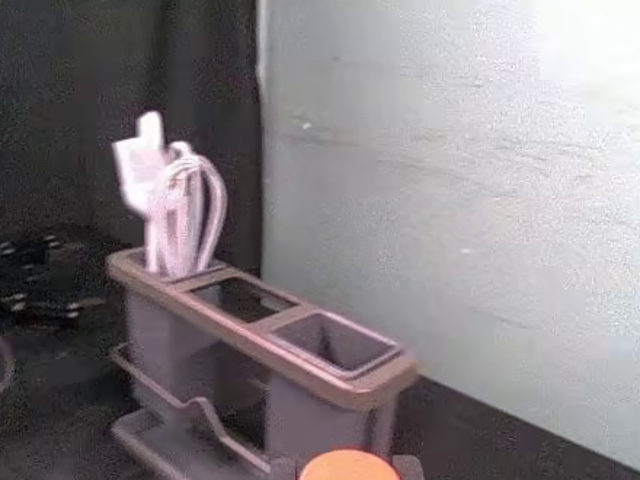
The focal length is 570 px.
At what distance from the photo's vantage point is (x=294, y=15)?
972mm

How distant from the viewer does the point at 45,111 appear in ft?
2.865

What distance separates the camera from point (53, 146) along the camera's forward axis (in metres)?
0.898

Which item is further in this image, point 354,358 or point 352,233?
point 352,233

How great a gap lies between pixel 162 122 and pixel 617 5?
0.695m

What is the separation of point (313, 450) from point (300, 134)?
0.769m

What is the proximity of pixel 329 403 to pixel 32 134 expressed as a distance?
768 mm

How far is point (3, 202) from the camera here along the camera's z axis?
876mm

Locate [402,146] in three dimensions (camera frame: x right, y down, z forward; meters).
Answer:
(0.128, -0.146, 0.904)

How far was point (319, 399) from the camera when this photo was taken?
0.303 metres

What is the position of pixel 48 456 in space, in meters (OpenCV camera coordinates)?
(-0.213, 0.170, 0.435)

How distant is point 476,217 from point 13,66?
0.710 meters

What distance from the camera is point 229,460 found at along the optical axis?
1.416 ft

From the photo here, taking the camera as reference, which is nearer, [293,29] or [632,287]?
[632,287]

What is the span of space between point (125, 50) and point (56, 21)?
10.9 cm

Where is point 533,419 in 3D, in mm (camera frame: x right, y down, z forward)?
(326, 275, 868)

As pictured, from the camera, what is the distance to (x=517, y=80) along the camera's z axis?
0.776 metres

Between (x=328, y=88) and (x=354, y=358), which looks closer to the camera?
(x=354, y=358)

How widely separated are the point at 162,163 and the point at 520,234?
57.4 centimetres

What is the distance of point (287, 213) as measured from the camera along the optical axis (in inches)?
42.64

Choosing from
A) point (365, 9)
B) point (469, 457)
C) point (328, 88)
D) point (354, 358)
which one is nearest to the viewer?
point (354, 358)

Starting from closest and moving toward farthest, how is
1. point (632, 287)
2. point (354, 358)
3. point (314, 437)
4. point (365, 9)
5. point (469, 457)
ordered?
1. point (314, 437)
2. point (354, 358)
3. point (469, 457)
4. point (632, 287)
5. point (365, 9)

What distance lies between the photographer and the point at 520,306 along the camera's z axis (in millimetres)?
841
